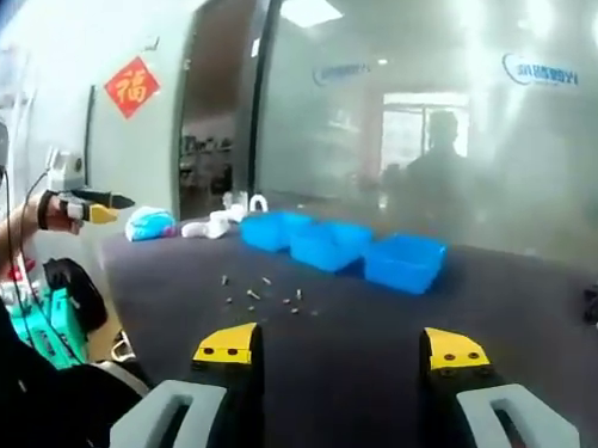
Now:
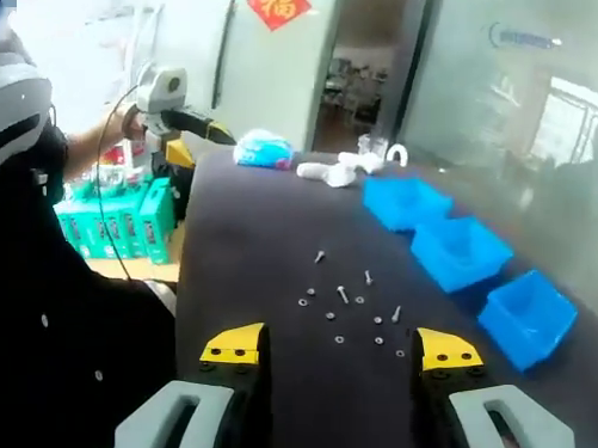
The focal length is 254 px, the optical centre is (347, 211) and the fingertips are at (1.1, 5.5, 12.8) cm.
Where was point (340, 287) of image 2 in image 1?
[249, 291]
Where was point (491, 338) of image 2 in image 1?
[383, 285]
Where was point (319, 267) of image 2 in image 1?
[227, 286]
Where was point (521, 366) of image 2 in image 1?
[418, 290]
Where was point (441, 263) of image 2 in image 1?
[320, 255]
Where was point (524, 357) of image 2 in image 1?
[418, 284]
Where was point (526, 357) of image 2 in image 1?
[420, 283]
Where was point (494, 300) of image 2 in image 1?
[372, 258]
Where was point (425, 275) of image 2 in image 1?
[312, 268]
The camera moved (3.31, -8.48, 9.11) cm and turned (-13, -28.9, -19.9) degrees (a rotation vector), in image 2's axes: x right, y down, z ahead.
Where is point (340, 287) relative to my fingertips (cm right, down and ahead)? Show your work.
Match in image 1: (249, 291)
Lens distortion: small
Corrected for the turn = (249, 291) rotated by (13, 28.9, 19.9) degrees = (371, 215)
Shift in y = 215 - 287 = -72 px
Pixels from centre = 215 - 211 = 4 px
Depth = (focal length · move down - pixels from centre · move ahead) / shift = (254 · (-8.48) - 4 · 9.11) / (-72) = (-2153.92 - 36.44) / (-72) = -2190.36 / (-72) = 30.4 cm
Right of the camera ≈ -0.9 cm
Down from the camera ≈ 9.4 cm
From the fingertips = (right, down, depth) - fingertips = (-0.9, 9.4, 30.4) - (1.1, 5.5, 12.8) = (-2.0, 3.9, 17.6) cm
Would closing now pinch that exact spot? no
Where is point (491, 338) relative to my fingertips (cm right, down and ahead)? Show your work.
Match in image 1: (383, 285)
Lens distortion: too large to triangulate
Depth by eye ≈ 26.9 cm
Right of the camera ≈ 19.3 cm
Down from the camera ≈ 17.0 cm
From the fingertips = (right, down, depth) - fingertips = (19.3, 17.0, 26.9) - (1.1, 5.5, 12.8) = (18.2, 11.5, 14.1) cm
Would closing now pinch that exact spot? no
